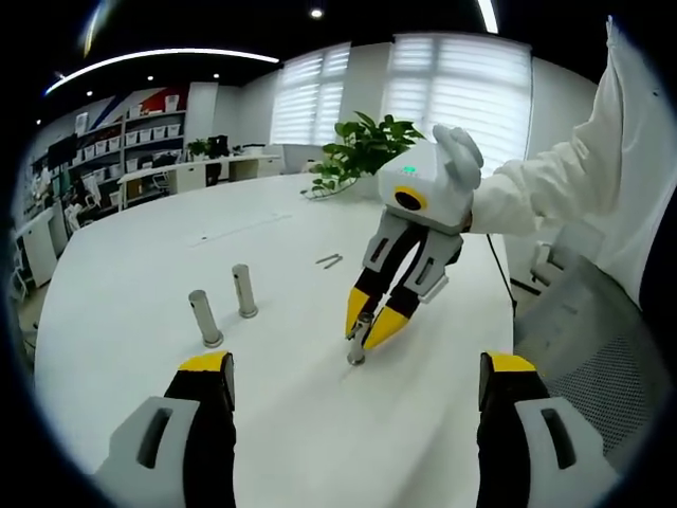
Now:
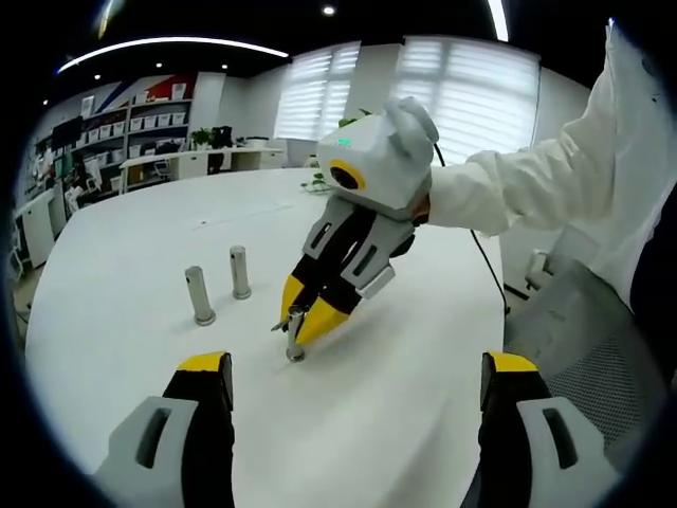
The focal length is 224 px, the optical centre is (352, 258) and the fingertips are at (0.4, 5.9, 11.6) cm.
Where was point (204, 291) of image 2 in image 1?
[209, 313]
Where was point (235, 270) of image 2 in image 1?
[239, 289]
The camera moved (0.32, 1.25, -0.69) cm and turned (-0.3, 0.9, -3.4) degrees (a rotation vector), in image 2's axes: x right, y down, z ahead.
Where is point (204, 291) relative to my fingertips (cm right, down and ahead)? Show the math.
Same point in image 1: (209, 313)
Lens distortion: too large to triangulate
Depth by eye: about 19.2 cm
Right of the camera: about -15.2 cm
Down from the camera: about 3.4 cm
From the fingertips = (right, down, depth) - fingertips = (-15.2, 3.4, 19.2) - (0.4, 5.9, 11.6) = (-15.6, -2.5, 7.6) cm
Is that point where the fingertips would close? no
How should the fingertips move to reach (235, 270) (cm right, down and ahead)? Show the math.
Same point in image 1: (239, 289)
Lens distortion: too large to triangulate
Depth by eye: about 23.4 cm
Right of the camera: about -13.5 cm
Down from the camera: about 1.4 cm
From the fingertips = (right, down, depth) - fingertips = (-13.5, 1.4, 23.4) - (0.4, 5.9, 11.6) = (-13.9, -4.5, 11.8) cm
Is that point where the fingertips would close? no
